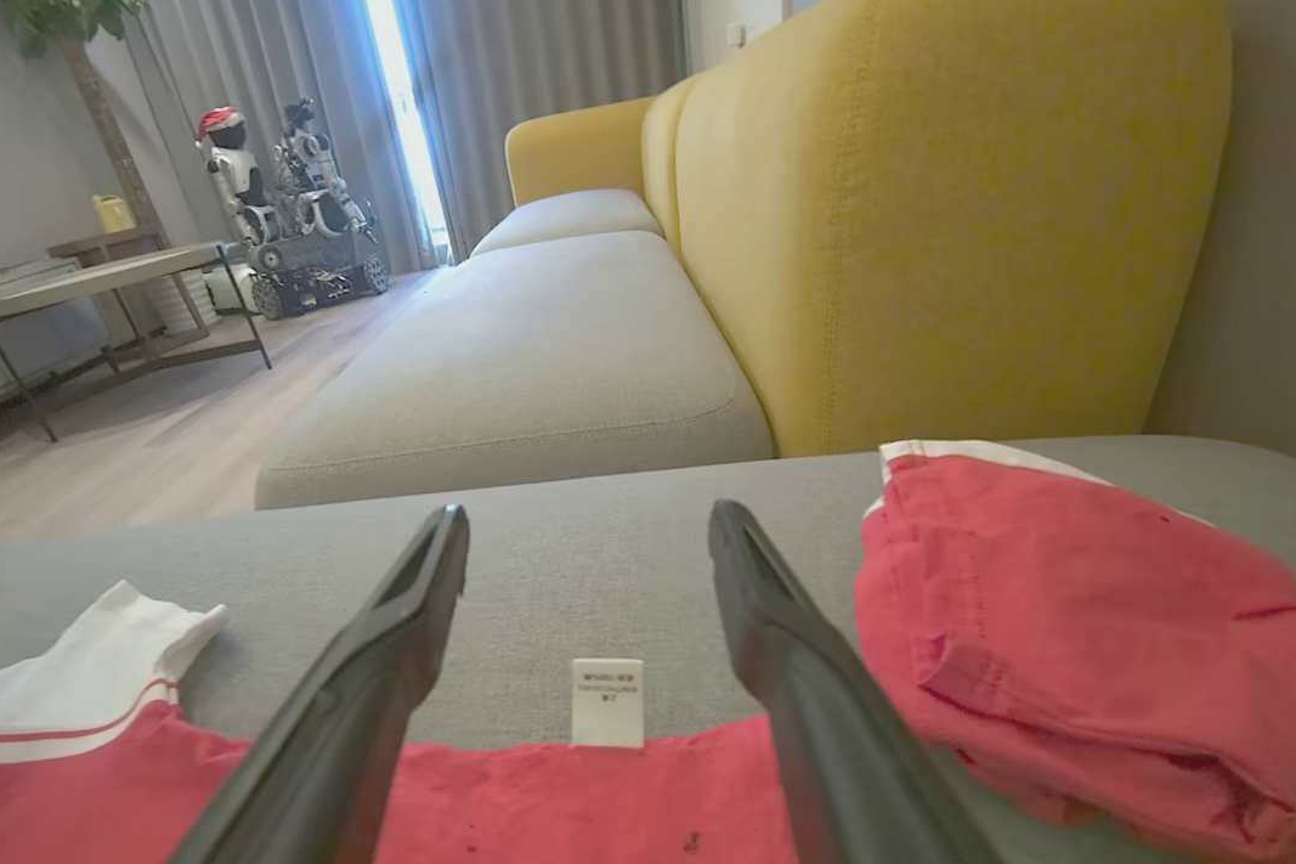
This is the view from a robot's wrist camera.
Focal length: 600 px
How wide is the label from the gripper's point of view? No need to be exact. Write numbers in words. Twenty-eight millimetres
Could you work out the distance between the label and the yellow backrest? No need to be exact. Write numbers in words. Four hundred twenty-seven millimetres
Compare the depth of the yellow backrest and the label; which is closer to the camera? The label
